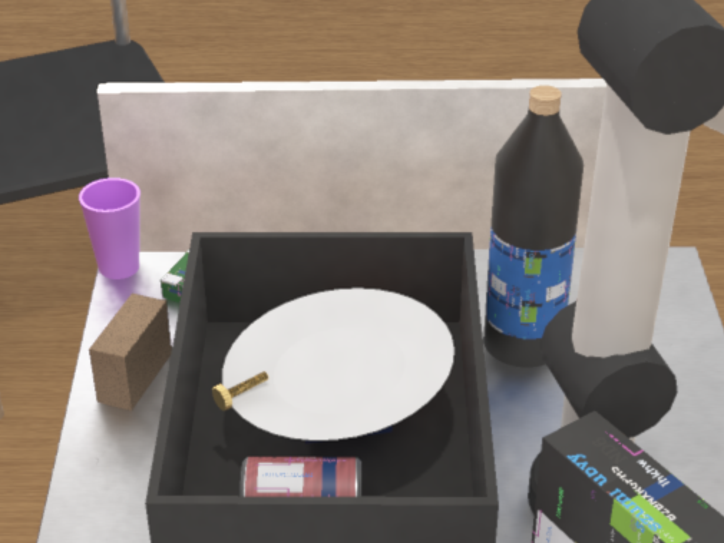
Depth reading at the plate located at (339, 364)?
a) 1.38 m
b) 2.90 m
a)
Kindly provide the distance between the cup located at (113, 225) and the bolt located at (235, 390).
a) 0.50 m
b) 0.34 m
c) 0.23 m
b)
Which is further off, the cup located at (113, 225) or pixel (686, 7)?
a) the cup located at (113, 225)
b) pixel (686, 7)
a)
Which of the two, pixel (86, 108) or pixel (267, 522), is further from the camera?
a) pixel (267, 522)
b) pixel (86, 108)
b)
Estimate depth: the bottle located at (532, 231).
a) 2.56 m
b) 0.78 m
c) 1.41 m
c)
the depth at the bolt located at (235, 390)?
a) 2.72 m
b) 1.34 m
b)
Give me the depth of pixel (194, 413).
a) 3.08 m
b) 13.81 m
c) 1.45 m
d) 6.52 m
c)
